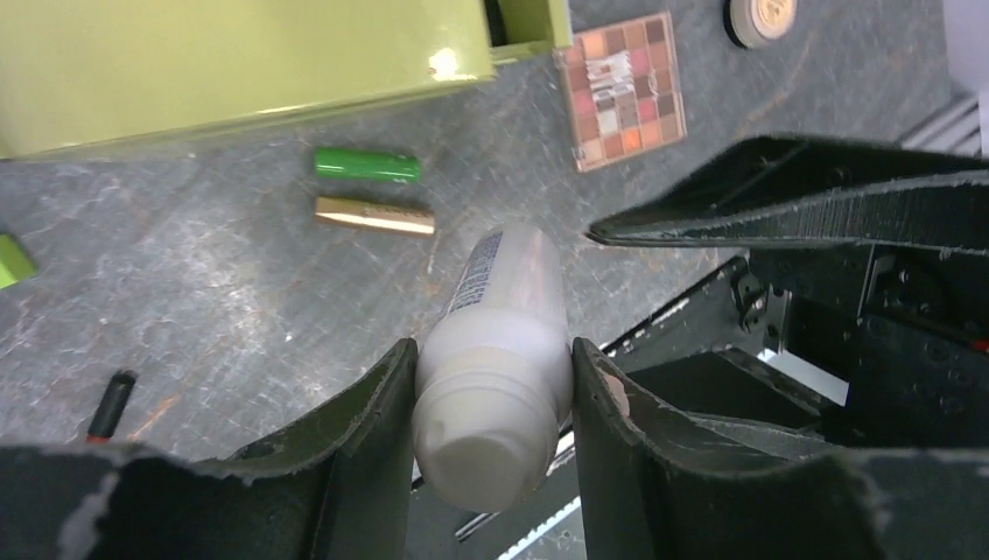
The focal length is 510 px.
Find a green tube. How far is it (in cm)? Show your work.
Location: (348, 163)
Endpoints: (315, 161), (420, 169)
Apparent size = sqrt((420 - 315)^2 + (169 - 161)^2) = 105 px
Real size ≈ 6.8 cm
Distance from the camera = focal length * real size / apparent size = 510 * 6.8 / 105 = 33.0 cm
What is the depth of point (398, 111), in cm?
34.6
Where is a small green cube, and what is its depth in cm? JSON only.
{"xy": [19, 268], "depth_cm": 27.6}
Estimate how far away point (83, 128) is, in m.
0.127
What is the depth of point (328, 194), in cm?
34.1
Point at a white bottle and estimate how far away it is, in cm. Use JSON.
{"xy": [496, 370], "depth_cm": 11.5}
